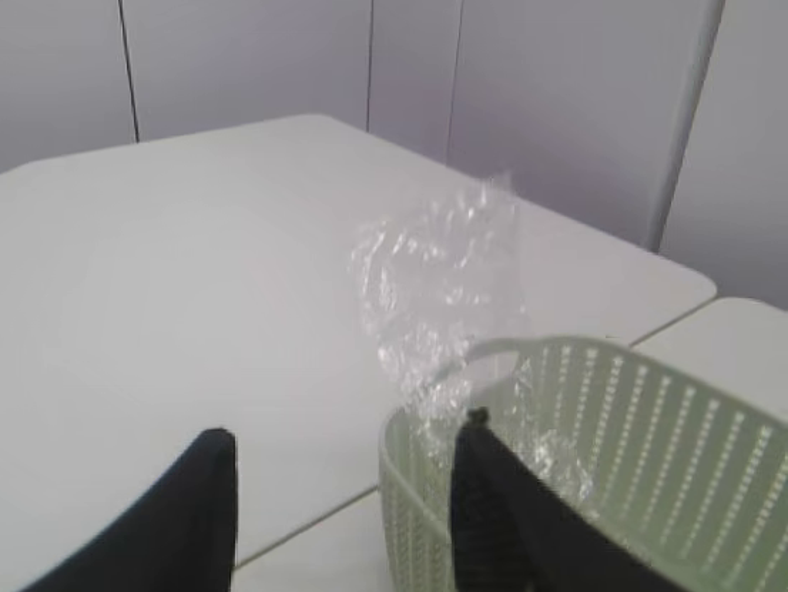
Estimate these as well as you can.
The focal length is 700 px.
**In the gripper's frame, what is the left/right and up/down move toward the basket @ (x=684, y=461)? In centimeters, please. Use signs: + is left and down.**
[-15.7, 11.3]

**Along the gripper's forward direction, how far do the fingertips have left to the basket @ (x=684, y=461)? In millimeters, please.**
177

